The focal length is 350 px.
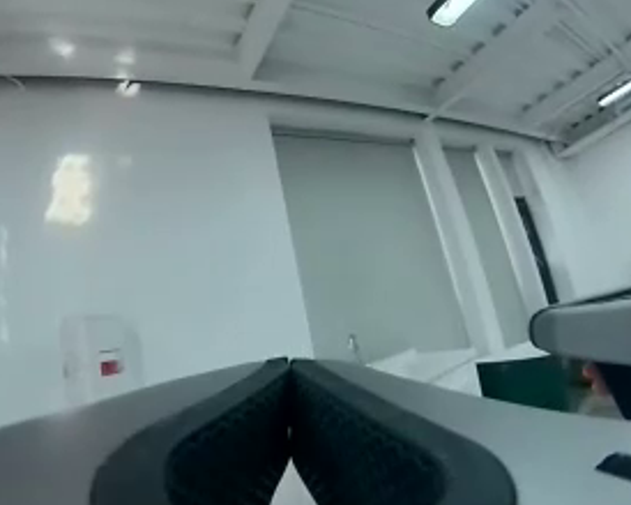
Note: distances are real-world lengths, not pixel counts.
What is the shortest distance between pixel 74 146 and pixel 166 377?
1.372 meters

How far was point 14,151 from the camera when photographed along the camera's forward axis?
1467mm

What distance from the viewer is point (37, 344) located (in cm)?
136.6

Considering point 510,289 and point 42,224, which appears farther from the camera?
point 510,289

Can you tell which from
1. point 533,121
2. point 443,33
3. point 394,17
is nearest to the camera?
point 394,17

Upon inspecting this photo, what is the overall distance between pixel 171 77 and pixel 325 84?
1176 millimetres

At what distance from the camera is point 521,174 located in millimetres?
4275

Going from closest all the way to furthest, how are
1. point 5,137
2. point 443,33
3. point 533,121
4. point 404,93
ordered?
point 5,137
point 443,33
point 404,93
point 533,121

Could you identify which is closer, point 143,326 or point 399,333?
point 143,326

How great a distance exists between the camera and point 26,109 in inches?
60.26

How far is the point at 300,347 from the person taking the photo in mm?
2038

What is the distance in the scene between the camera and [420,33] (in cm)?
227.2

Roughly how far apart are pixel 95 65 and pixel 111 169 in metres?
0.673

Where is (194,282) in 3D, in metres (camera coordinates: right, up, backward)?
(-0.651, -0.174, -1.832)

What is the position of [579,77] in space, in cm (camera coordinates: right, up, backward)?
(325.5, 197.9, -336.2)

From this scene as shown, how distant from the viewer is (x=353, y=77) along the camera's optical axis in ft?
8.710

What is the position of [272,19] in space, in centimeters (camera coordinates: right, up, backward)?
(-22.5, 130.6, -167.6)

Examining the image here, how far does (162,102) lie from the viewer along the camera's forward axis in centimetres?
198.0

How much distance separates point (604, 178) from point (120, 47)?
20.235 feet

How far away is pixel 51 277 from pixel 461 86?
346.6cm

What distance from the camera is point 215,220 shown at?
197.7 centimetres

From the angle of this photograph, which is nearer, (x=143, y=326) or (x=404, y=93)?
(x=143, y=326)

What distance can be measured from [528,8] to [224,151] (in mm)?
2628
